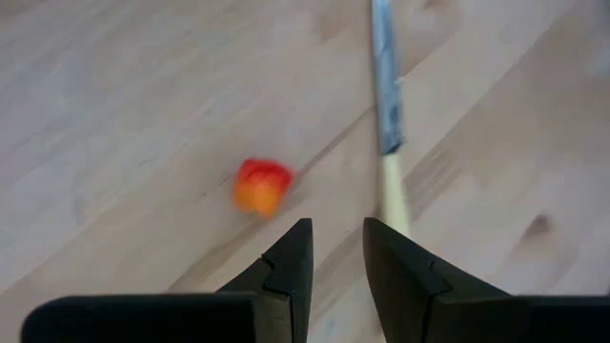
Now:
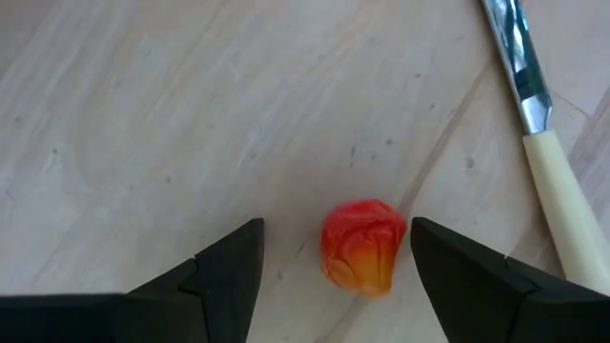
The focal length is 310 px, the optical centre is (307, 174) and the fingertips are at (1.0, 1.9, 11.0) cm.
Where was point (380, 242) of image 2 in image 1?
[274, 182]
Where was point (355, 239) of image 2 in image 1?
[256, 177]
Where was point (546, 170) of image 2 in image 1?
[387, 177]
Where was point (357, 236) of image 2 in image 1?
[259, 175]
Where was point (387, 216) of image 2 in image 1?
[282, 169]
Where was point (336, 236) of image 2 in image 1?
[247, 172]
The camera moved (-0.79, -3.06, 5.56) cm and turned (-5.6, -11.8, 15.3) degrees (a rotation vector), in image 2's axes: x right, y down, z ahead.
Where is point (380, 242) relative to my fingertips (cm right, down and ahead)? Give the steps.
Match in image 1: (274, 182)
Lens distortion: small
With the camera's turn undone = (274, 182) rotated by (5.6, 11.8, -15.3) degrees = (337, 152)
Disparity in y = 152 - 242 = -90 px
Pixels from centre = 152 - 174 = -22 px
Depth = (focal length * move down - pixels from centre * move ahead) / disparity = (310 * (-3.06) - (-22) * 5.56) / (-90) = (-948.6 - (-122.32)) / (-90) = -826.28 / (-90) = 9.2 cm
Right of the camera = (x - centre x) * depth / focal length = (380 - 307) * 9.2 / 310 = 2.2 cm
Down from the camera = (y - centre y) * depth / focal length = (242 - 174) * 9.2 / 310 = 2.0 cm
Offset = (right, down, depth) - fingertips = (2.2, 2.0, 9.2) - (1.0, 1.9, 11.0) = (1.2, 0.1, -1.8) cm
Would closing now pinch that exact spot? yes
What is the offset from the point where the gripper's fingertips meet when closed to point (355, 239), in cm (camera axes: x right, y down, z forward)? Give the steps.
Match in image 1: (256, 177)
Lens distortion: small
With the camera's turn undone = (256, 177) rotated by (5.6, 11.8, -15.3) degrees = (318, 152)
Disparity in y = 152 - 239 = -87 px
Pixels from centre = 152 - 174 = -22 px
Depth = (focal length * move down - pixels from centre * move ahead) / disparity = (310 * (-3.06) - (-22) * 5.56) / (-87) = (-948.6 - (-122.32)) / (-87) = -826.28 / (-87) = 9.5 cm
Right of the camera = (x - centre x) * depth / focal length = (355 - 307) * 9.5 / 310 = 1.5 cm
Down from the camera = (y - centre y) * depth / focal length = (239 - 174) * 9.5 / 310 = 2.0 cm
Offset = (right, down, depth) - fingertips = (1.5, 2.0, 9.5) - (1.0, 1.9, 11.0) = (0.5, 0.1, -1.5) cm
Would closing now pinch that exact spot? yes
